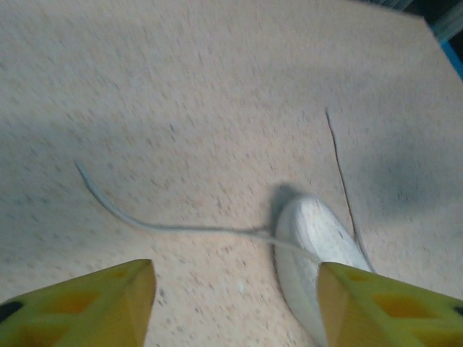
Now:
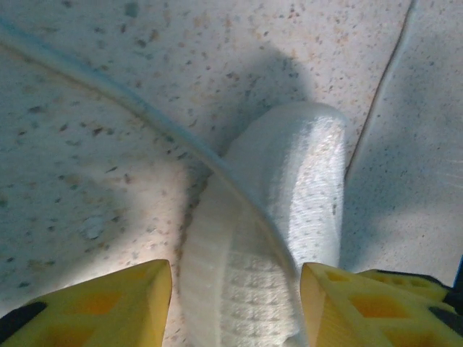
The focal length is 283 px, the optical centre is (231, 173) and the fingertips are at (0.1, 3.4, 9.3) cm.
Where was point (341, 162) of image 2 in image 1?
[329, 213]
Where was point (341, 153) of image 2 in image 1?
[326, 209]
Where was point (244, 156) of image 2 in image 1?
[282, 231]
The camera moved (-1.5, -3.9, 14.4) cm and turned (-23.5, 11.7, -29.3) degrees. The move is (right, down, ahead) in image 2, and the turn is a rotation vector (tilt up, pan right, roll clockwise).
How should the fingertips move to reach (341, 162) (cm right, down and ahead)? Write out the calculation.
Same point in image 1: (329, 213)
Lens distortion: small
Without the rotation = (329, 213) rotated by (23.5, -11.7, 29.3) degrees = (268, 128)
Disparity in x = 268 - 341 = -73 px
Pixels from centre = 268 - 231 = 37 px
Depth = (focal length * move right - pixels from centre * move ahead) / disparity = (283 * (-1.5) - 37 * 14.4) / (-73) = (-424.5 - 532.8) / (-73) = -957.3 / (-73) = 13.1 cm
Right of the camera = (x - centre x) * depth / focal length = (341 - 231) * 13.1 / 283 = 5.1 cm
Down from the camera = (y - centre y) * depth / focal length = (162 - 173) * 13.1 / 283 = -0.5 cm
Offset = (right, down, depth) - fingertips = (5.1, -0.5, 13.1) - (0.1, 3.4, 9.3) = (5.0, -3.9, 3.8) cm
If I closed now, would that point be between the fingertips? no
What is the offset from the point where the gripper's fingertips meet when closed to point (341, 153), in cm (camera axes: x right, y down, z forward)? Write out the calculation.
Same point in image 1: (326, 209)
Lens distortion: small
Without the rotation = (326, 209) rotated by (23.5, -11.7, 29.3) degrees = (267, 123)
Disparity in x = 267 - 341 = -74 px
Pixels from centre = 267 - 231 = 36 px
Depth = (focal length * move right - pixels from centre * move ahead) / disparity = (283 * (-1.5) - 36 * 14.4) / (-74) = (-424.5 - 518.4) / (-74) = -942.9 / (-74) = 12.7 cm
Right of the camera = (x - centre x) * depth / focal length = (341 - 231) * 12.7 / 283 = 4.9 cm
Down from the camera = (y - centre y) * depth / focal length = (153 - 173) * 12.7 / 283 = -0.9 cm
Offset = (right, down, depth) - fingertips = (4.9, -0.9, 12.7) - (0.1, 3.4, 9.3) = (4.8, -4.3, 3.4) cm
If I closed now, would that point be between the fingertips? no
